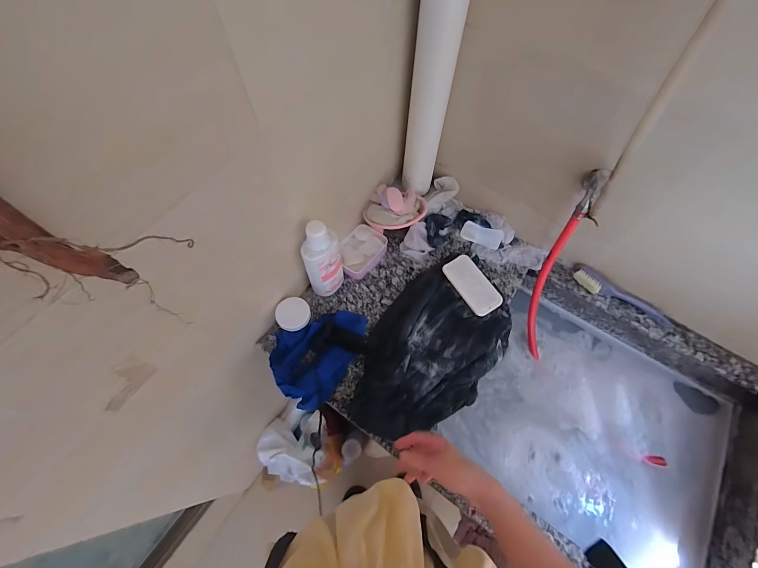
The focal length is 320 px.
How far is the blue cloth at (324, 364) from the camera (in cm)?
66.2
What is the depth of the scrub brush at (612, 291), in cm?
73.4
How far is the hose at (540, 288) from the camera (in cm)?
73.6
